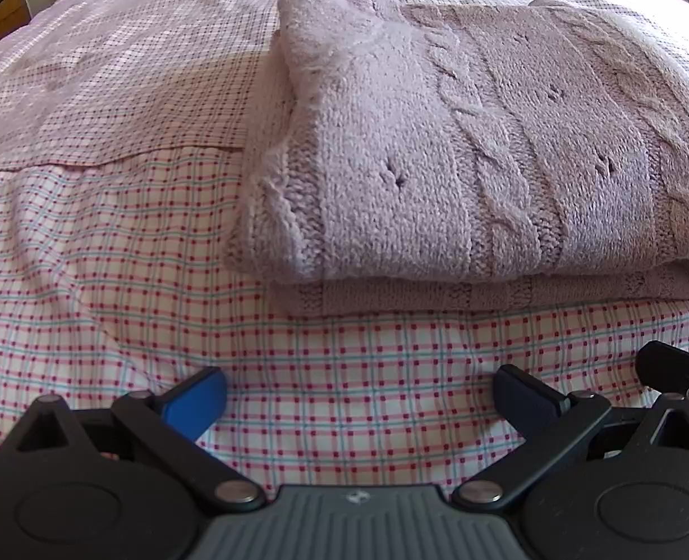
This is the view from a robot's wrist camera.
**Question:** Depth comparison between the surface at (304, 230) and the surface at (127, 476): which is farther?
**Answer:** the surface at (304, 230)

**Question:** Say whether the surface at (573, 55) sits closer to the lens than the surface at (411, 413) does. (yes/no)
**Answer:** no

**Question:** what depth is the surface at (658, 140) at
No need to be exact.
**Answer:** approximately 13 centimeters

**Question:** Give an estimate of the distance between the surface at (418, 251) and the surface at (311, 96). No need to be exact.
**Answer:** approximately 6 centimeters

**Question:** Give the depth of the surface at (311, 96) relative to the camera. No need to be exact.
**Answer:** approximately 12 centimeters

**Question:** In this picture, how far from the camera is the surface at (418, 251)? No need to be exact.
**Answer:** approximately 12 centimeters

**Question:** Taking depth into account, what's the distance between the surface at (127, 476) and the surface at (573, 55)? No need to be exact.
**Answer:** approximately 24 centimeters

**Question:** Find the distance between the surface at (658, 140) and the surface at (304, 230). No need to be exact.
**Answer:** approximately 14 centimeters

